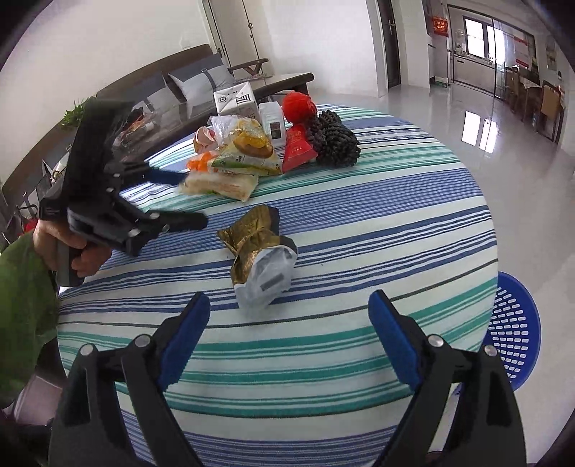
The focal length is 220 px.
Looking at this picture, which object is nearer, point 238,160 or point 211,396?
point 211,396

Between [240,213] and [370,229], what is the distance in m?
0.13

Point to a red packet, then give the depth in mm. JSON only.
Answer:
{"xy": [298, 147], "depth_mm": 246}

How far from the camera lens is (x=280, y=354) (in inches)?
4.82

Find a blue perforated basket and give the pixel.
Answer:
(514, 330)

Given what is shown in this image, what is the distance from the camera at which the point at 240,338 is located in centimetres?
13.4

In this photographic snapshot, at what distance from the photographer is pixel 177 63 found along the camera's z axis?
4.809 feet

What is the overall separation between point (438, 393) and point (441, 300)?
95 mm

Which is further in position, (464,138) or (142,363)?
(464,138)

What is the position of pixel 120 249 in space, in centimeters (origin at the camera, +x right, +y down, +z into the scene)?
(-12.7, 0.8, 13.2)

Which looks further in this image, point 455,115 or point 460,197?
point 455,115

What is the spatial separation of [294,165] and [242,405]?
229 mm

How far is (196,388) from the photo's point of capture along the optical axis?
0.367ft

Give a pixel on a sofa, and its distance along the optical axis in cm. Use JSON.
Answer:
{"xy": [187, 82], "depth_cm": 153.1}

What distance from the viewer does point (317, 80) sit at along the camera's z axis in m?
2.25

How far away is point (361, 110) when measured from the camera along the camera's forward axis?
38.8 centimetres

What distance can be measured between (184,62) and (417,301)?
253.4cm

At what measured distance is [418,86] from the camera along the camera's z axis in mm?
2363

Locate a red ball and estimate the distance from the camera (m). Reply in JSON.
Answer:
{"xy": [298, 102], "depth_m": 0.265}

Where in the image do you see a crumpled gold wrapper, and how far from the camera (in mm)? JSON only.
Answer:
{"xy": [257, 248], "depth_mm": 131}

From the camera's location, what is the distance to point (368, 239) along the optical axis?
0.17 metres

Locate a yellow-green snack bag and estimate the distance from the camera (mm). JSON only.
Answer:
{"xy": [248, 151], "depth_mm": 219}

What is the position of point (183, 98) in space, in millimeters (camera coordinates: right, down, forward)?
(-985, -1333, 1617)
